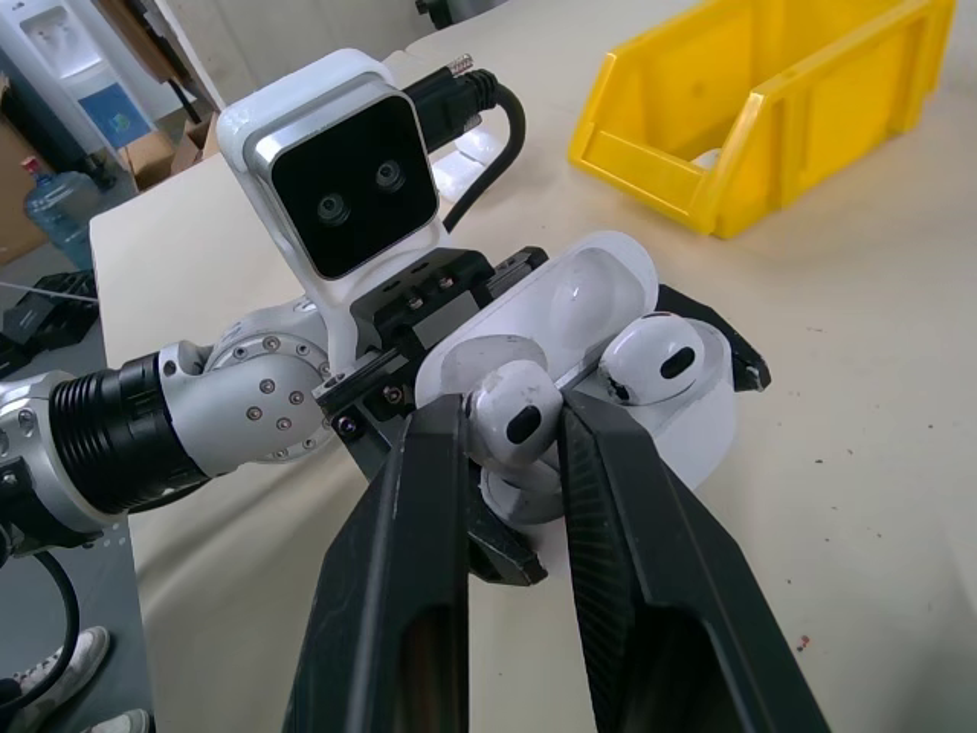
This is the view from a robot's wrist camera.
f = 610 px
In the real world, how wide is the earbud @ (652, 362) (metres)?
0.019 metres
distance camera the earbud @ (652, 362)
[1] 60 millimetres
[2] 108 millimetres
2
